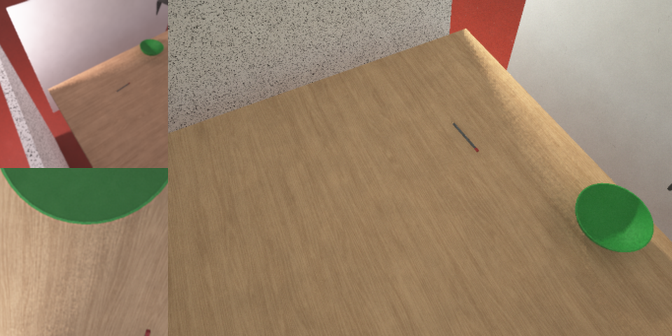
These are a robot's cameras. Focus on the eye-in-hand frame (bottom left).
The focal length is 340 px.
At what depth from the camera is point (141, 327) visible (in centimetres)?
53.3

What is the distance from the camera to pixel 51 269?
0.453 meters

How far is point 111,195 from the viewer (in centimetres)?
34.6

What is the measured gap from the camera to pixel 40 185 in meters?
0.337

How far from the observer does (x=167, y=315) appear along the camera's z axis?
1.684ft

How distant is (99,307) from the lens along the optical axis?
19.77 inches
